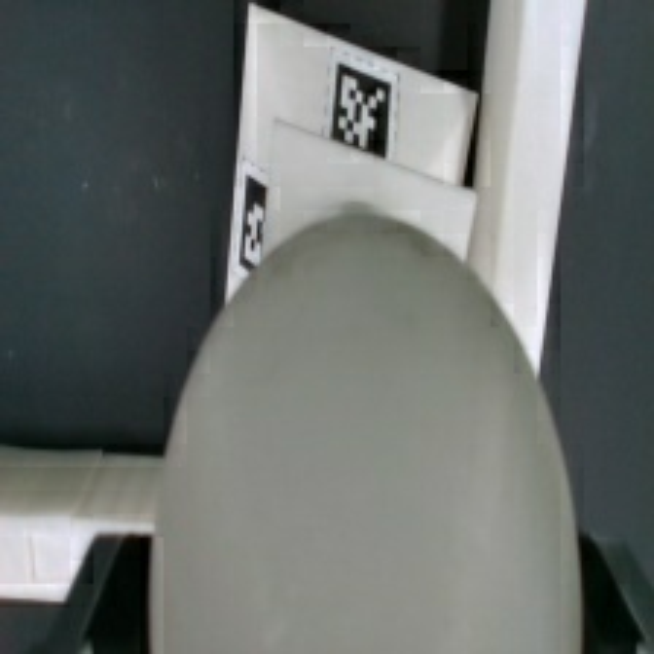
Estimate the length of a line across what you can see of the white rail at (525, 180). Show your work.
Actual size ≈ 2.9 cm
Opposite edges: (478, 175), (562, 185)
Apparent size = √((562 − 478)² + (185 − 175)²) = 85 px
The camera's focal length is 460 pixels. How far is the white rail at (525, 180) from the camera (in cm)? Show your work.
Distance from the camera = focal length × actual size ÷ apparent size = 460 × 2.9 ÷ 85 = 15.7 cm
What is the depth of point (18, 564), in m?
0.173
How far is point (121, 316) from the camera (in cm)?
18.9
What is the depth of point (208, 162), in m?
0.180
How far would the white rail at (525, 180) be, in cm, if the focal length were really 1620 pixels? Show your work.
Distance from the camera = focal length × actual size ÷ apparent size = 1620 × 2.9 ÷ 85 = 55.3 cm
